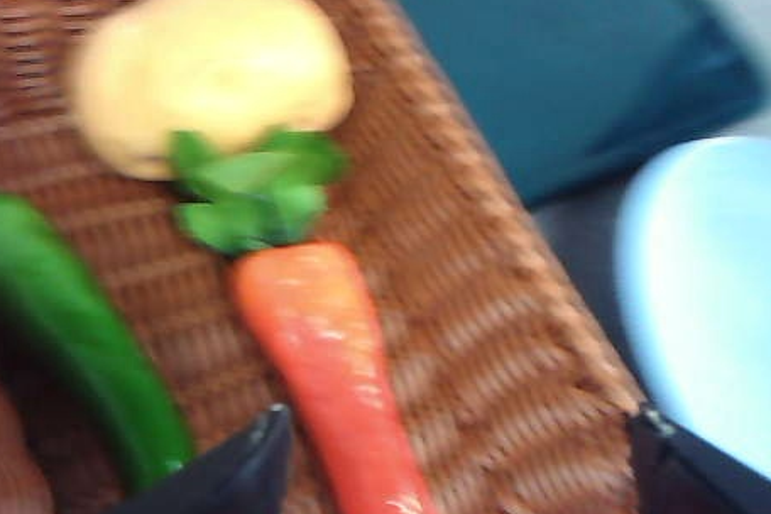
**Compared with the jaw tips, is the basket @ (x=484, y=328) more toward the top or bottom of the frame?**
Top

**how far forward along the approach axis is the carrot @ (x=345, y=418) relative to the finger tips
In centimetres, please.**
9.1 cm

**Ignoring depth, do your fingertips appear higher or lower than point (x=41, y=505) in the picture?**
Higher

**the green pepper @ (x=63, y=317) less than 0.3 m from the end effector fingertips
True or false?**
True

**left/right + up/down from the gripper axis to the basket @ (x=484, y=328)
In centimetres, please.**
Right: 0.8 cm, down: 4.1 cm

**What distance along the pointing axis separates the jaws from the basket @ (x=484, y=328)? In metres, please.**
0.134 m

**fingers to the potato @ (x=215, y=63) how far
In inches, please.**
6.4 in

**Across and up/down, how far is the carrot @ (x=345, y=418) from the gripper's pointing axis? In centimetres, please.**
Left: 3.6 cm, down: 5.2 cm

